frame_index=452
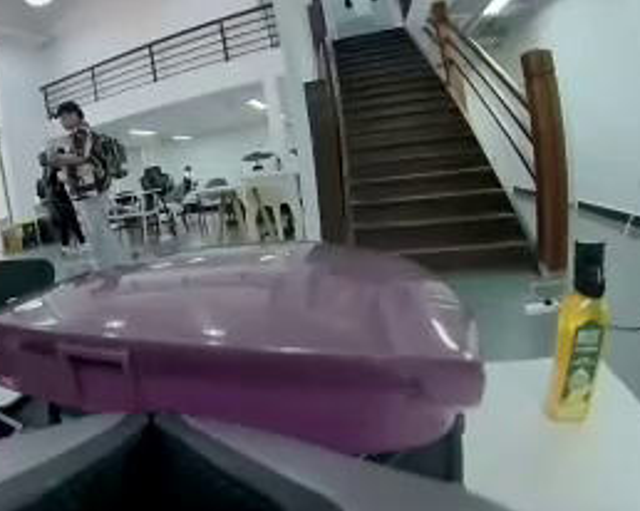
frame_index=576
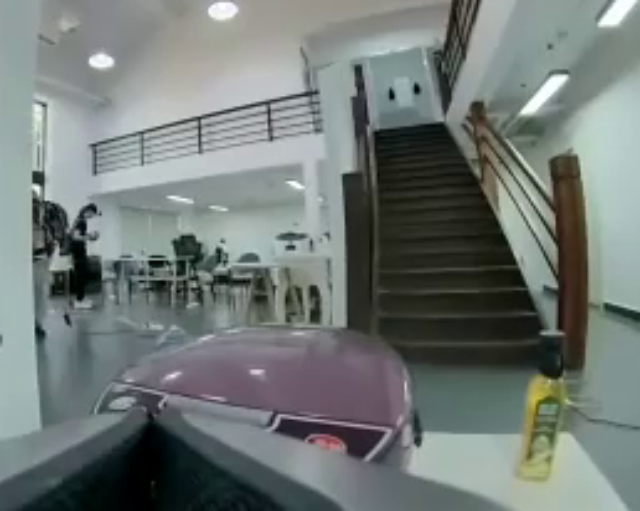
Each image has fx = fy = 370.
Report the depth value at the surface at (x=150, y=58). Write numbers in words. twenty-three feet
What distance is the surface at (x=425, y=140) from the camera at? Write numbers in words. nineteen feet
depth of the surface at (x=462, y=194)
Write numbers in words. fourteen feet
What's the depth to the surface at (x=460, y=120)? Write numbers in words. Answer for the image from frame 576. seventeen feet
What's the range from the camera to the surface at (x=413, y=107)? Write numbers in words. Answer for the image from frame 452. thirteen feet
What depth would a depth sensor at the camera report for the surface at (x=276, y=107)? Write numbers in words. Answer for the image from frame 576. twenty-two feet
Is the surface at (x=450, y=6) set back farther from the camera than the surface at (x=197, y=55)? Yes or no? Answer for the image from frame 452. no
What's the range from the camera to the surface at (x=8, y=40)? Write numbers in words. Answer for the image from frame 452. seventeen feet
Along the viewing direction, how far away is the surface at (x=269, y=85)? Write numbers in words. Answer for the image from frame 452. nineteen feet
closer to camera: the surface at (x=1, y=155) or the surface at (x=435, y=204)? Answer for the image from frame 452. the surface at (x=435, y=204)
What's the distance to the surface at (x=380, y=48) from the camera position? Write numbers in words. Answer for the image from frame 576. twenty-four feet
